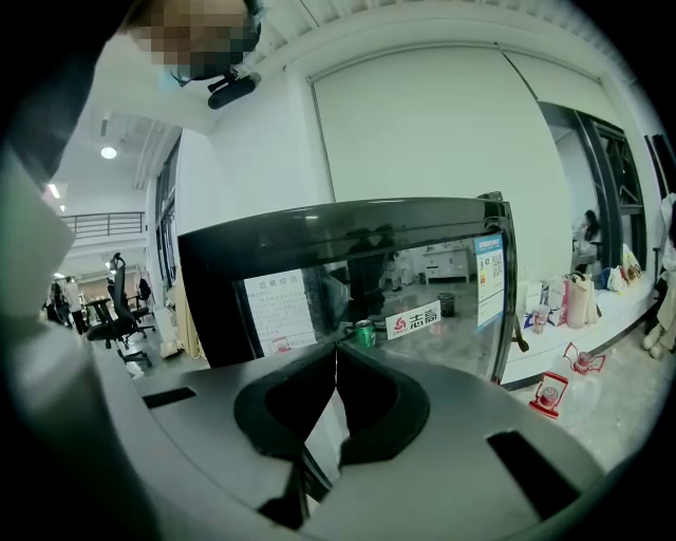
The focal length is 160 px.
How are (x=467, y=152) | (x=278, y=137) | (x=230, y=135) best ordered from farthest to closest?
(x=230, y=135)
(x=278, y=137)
(x=467, y=152)

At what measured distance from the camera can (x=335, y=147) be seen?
940mm

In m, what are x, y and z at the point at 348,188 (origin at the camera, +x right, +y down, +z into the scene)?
(0.054, -0.506, 0.956)

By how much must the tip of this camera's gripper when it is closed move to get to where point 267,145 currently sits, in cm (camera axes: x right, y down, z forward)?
(-52.0, -95.5, 83.8)

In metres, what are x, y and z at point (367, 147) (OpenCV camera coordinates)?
(0.175, -0.767, 0.867)

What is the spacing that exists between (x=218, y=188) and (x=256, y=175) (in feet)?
1.87

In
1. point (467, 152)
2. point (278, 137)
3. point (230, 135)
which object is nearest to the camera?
point (467, 152)

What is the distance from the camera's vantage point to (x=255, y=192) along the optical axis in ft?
3.41

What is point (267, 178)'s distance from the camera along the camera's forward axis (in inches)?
38.56

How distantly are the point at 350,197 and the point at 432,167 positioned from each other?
0.53 m

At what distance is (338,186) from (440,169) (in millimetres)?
635

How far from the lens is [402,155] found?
80.2 cm

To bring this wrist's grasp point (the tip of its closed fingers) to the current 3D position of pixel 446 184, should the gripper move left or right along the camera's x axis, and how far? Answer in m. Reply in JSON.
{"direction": "right", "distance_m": 0.613}

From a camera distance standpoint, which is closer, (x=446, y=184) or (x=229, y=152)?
(x=446, y=184)

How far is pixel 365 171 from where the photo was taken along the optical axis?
0.90 meters

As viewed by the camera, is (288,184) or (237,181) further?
(237,181)

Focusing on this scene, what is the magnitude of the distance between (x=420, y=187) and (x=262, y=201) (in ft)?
3.41

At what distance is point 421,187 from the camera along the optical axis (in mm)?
800

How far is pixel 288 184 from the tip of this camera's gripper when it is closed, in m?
1.06

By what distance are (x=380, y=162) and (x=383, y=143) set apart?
135 millimetres

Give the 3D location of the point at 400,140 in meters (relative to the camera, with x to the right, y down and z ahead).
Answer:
(0.374, -0.781, 0.784)

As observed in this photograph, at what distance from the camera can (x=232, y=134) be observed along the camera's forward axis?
1067 mm

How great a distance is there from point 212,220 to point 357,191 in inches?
55.09

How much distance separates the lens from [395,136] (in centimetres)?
79.2

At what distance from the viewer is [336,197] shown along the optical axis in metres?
0.99
